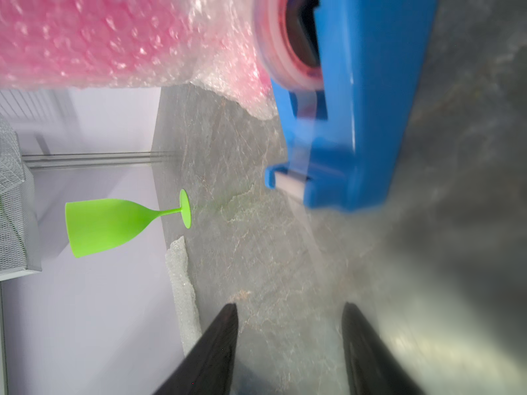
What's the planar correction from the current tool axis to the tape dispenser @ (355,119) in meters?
0.025m right; 0.074m up.
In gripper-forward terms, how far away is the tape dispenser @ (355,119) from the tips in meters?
Roughly 0.023m.
